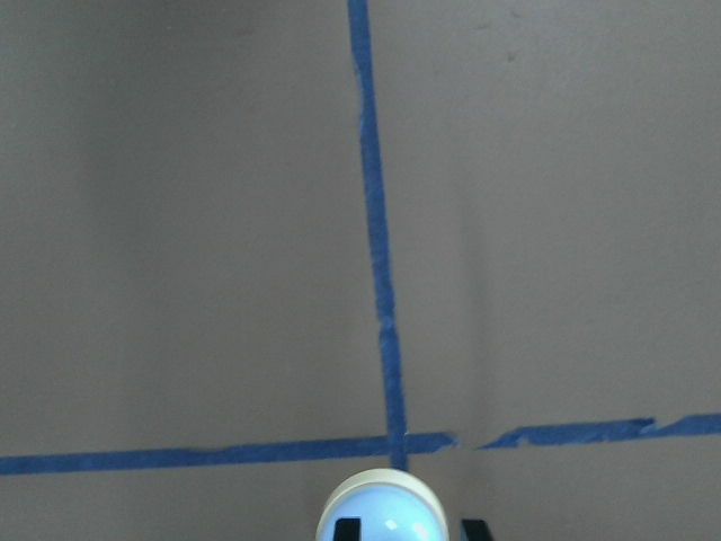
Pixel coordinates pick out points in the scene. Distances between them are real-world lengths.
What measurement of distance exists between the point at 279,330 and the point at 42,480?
0.510ft

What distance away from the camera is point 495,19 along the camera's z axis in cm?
26.2

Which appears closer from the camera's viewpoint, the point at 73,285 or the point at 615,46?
the point at 615,46

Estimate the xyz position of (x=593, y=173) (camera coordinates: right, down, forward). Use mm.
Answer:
(115, -47, 258)

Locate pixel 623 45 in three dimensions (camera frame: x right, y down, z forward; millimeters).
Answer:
(129, -110, 257)

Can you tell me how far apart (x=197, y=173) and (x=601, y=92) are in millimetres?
209

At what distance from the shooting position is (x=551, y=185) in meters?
0.260

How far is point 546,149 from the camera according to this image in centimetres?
26.0

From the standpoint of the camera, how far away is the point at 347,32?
0.880 feet

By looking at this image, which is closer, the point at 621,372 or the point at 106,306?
the point at 621,372

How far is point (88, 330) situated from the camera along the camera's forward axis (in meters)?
0.280

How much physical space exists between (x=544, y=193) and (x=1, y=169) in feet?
0.950

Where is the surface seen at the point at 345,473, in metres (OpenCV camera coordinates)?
(-0.009, 0.105, 0.267)

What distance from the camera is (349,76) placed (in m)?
0.268

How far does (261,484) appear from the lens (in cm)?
27.1

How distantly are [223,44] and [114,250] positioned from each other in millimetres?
124

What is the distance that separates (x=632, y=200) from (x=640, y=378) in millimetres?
88

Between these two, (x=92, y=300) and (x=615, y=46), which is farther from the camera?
(x=92, y=300)

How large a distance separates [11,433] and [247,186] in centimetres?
18.7

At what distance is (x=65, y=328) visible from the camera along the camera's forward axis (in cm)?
28.1

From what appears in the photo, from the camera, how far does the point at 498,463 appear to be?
26.1 centimetres
